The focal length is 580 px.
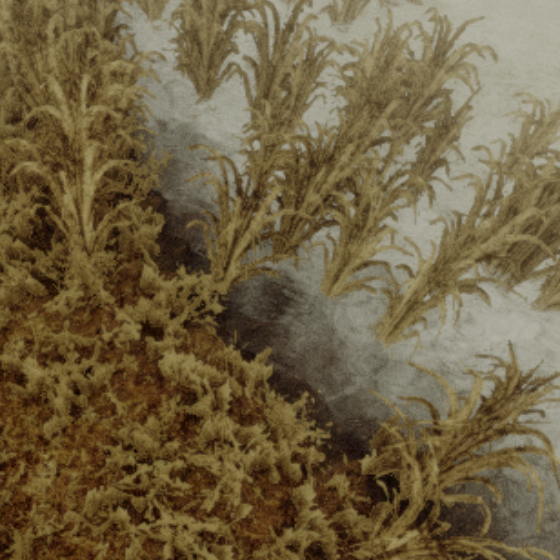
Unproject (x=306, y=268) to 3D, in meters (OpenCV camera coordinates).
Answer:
(0.21, -0.14, 6.07)

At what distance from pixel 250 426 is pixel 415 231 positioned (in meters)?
2.99

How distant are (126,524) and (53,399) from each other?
1101mm

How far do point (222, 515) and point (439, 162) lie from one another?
402 centimetres

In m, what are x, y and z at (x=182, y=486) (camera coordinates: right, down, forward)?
(-0.74, 1.48, 4.27)

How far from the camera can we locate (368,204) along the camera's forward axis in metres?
5.72

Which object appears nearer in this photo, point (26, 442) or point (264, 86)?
point (26, 442)

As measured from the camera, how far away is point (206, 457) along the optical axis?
15.1ft

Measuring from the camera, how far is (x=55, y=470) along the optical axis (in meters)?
4.38

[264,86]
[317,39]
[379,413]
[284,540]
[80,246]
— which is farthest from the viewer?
[264,86]

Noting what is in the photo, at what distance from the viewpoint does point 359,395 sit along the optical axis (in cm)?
540

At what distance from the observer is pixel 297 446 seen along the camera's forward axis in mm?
4620

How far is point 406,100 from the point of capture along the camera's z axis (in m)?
6.80

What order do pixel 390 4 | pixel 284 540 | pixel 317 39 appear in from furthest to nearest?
pixel 390 4 → pixel 317 39 → pixel 284 540

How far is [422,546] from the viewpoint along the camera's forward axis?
3658mm

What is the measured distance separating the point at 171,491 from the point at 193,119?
14.1 feet

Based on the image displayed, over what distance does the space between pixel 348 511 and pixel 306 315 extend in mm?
1839

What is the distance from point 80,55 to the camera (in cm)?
553

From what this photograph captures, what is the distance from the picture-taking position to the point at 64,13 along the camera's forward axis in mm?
5833

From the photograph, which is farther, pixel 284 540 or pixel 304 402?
pixel 304 402

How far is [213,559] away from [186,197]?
357 cm

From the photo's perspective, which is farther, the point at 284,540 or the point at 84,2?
the point at 84,2

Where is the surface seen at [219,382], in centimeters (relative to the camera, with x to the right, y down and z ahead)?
(-56, 88, 509)
